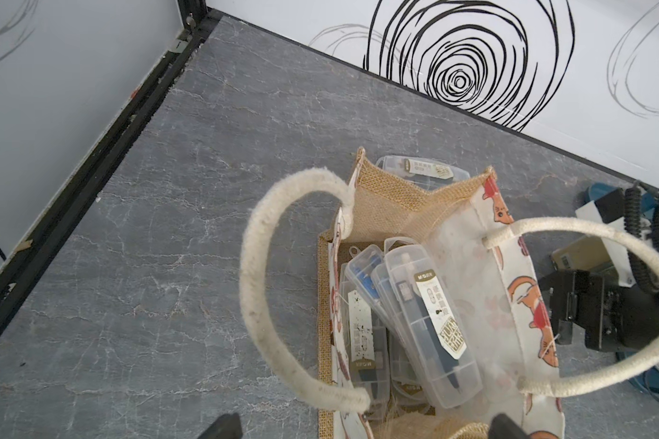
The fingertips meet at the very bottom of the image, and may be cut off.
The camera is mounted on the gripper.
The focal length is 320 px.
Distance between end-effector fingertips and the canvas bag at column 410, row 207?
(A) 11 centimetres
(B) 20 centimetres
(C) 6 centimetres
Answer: B
